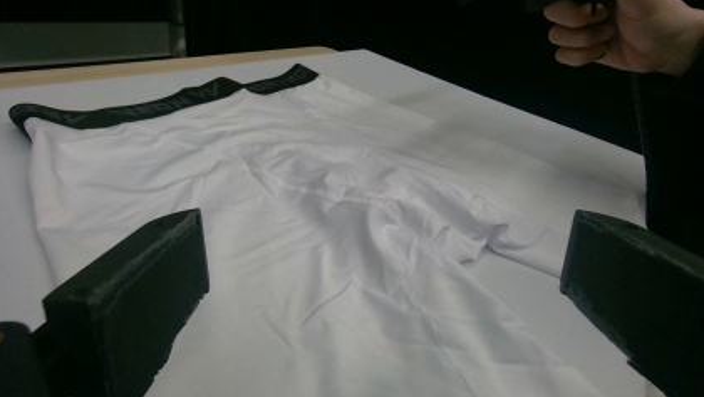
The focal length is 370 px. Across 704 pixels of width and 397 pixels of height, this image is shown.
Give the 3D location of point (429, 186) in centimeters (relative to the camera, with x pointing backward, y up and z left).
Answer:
(-30.2, 1.0, -6.5)

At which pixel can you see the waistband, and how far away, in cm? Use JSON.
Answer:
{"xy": [150, 106], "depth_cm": 33.5}

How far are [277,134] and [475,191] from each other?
0.183 meters

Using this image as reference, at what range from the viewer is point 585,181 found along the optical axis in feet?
1.302

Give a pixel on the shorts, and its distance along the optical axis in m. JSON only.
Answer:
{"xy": [332, 205], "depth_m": 0.253}

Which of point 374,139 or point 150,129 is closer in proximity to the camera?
point 150,129

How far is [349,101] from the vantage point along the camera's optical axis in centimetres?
45.1

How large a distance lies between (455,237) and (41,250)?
0.791 feet

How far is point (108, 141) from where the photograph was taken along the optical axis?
27.5cm

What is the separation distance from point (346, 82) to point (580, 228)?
467 mm

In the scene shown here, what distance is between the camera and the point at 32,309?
164mm

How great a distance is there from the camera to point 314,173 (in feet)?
0.961

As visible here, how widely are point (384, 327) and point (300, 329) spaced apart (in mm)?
44

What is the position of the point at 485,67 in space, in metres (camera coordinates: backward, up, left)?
(-0.698, 0.252, -0.257)

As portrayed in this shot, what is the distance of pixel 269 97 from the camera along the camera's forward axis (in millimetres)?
404

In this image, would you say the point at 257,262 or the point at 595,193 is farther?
the point at 595,193

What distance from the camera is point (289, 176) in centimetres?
28.4

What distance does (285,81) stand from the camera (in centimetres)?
45.0

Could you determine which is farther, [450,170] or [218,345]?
[450,170]
